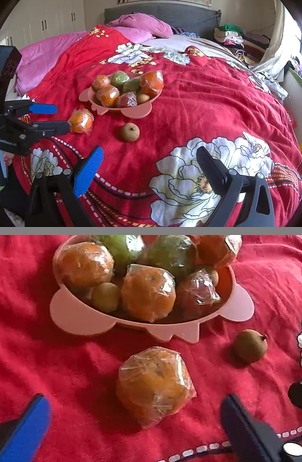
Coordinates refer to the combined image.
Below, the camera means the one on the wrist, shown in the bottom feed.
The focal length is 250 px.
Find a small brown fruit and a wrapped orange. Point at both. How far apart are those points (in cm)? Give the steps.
Small brown fruit: at (250, 346), depth ≈ 17.2 cm
Wrapped orange: at (153, 385), depth ≈ 13.0 cm
Gap across the image ≈ 7.9 cm
Depth gap = 17.2 − 13.0 = 4.2 cm
Distance = √(gap across the image² + depth gap²) = √(7.9² + 4.2²) = 8.9 cm
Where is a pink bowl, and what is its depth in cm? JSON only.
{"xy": [77, 314], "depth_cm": 15.9}
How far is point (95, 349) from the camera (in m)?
0.160
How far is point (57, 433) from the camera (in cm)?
12.5
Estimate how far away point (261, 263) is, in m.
0.248
